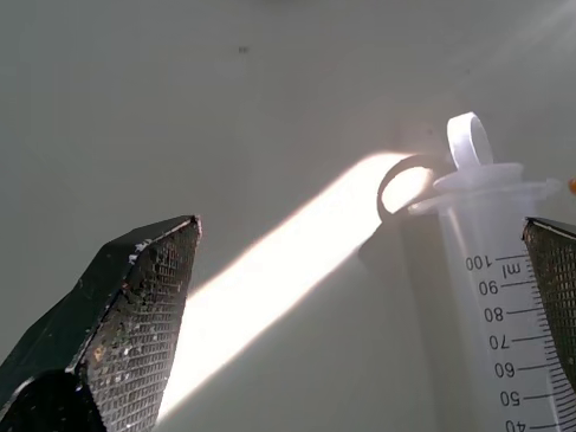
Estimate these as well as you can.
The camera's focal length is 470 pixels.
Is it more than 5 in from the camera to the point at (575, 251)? no
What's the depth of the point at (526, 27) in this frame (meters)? 0.235
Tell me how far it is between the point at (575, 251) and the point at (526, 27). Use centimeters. 20.2
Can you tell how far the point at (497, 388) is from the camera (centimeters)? 16.2
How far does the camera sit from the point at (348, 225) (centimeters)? 19.0
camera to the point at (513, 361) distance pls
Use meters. 0.158
